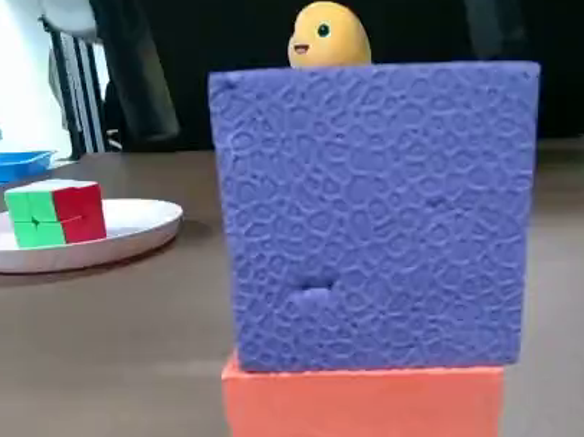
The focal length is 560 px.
<question>If the purple block seen at <377, 181> and the small multicoloured cube seen at <53, 213> swapped places, which one would move leftward in the picture, the small multicoloured cube seen at <53, 213> or the purple block seen at <377, 181>?</question>
<answer>the purple block</answer>
<question>Suppose a cable pulls the purple block seen at <377, 181> and the small multicoloured cube seen at <53, 213> toward the lens at the same speed. Does the purple block seen at <377, 181> arrive first?</question>
<answer>yes</answer>
<question>Would it be false to say the small multicoloured cube seen at <53, 213> is to the right of the purple block seen at <377, 181> from the camera's view?</question>
<answer>yes</answer>
